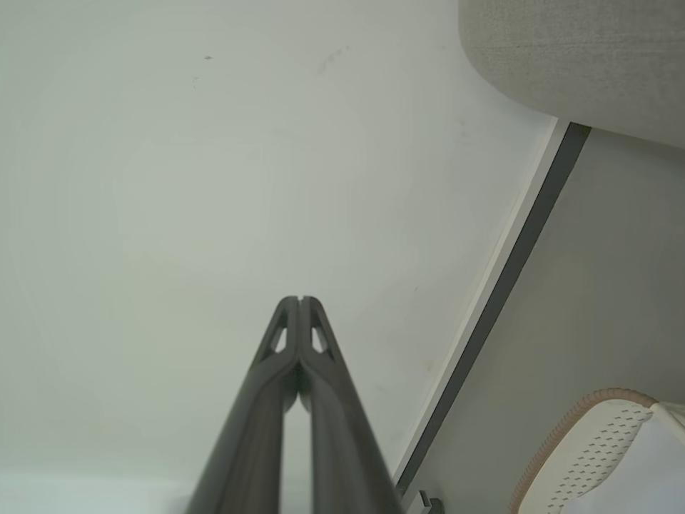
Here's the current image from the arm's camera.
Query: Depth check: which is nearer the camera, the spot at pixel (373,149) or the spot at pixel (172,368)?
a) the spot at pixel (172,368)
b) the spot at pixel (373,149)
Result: b) the spot at pixel (373,149)
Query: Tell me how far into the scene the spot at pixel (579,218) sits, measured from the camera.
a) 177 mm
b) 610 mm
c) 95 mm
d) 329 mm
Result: b) 610 mm
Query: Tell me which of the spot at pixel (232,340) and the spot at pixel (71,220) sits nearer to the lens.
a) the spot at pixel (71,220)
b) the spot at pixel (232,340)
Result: a) the spot at pixel (71,220)
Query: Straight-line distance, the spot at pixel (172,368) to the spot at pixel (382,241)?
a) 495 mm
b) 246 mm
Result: a) 495 mm
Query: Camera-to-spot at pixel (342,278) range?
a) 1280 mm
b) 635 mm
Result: b) 635 mm
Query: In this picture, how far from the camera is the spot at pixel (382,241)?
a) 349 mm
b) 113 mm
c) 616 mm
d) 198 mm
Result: c) 616 mm
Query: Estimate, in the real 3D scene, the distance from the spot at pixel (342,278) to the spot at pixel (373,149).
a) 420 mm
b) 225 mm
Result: b) 225 mm
